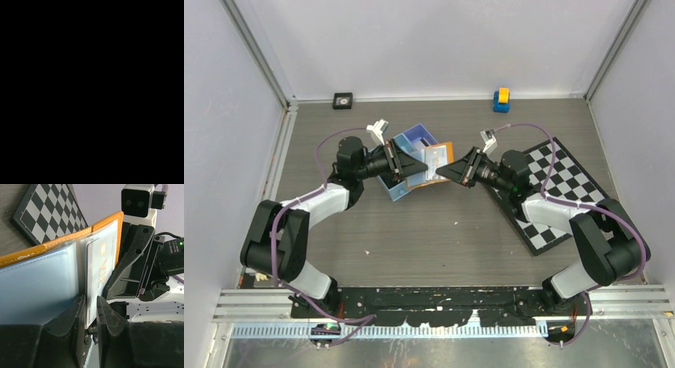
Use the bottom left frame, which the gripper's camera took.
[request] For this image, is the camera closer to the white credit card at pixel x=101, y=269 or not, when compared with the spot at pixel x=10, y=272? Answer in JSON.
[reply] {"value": false}
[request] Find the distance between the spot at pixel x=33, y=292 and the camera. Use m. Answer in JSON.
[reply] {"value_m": 0.103}
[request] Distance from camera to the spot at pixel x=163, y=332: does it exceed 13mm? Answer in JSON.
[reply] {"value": true}
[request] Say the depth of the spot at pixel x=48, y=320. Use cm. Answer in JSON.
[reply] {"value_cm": 12.4}
